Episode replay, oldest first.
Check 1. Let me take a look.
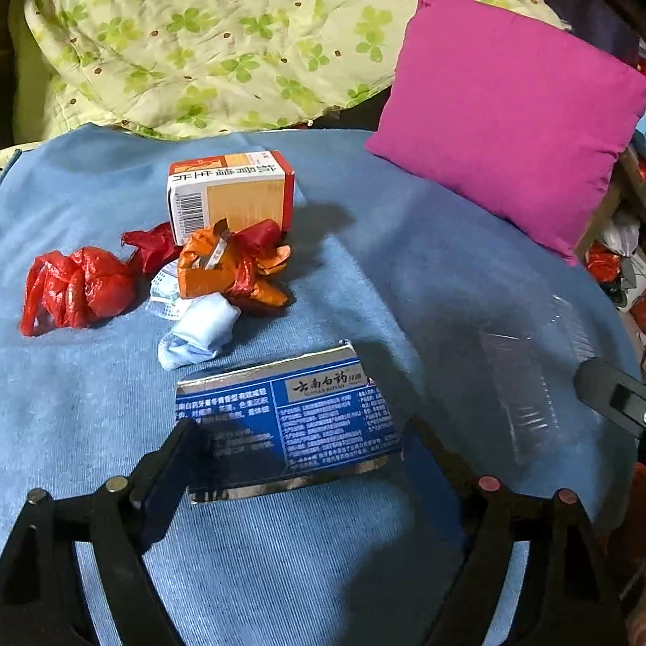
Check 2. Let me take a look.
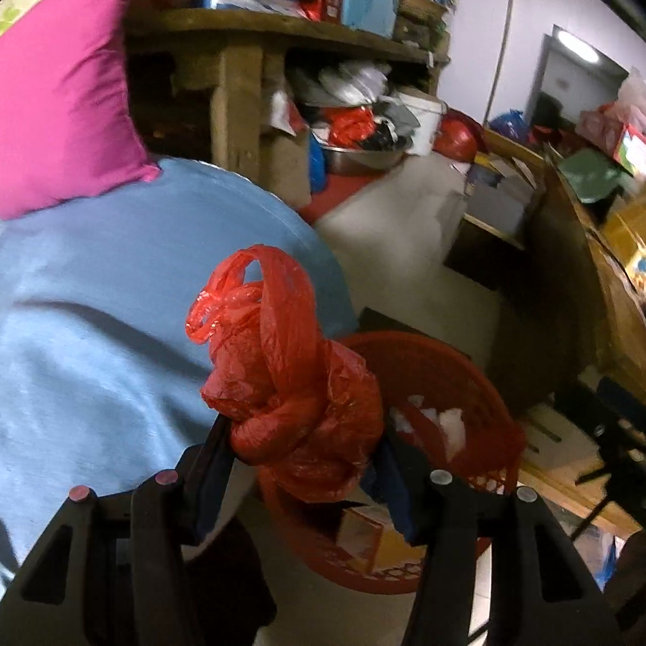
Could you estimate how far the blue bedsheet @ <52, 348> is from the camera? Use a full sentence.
Looking through the camera, the blue bedsheet @ <52, 348> is about 18.4 cm away.

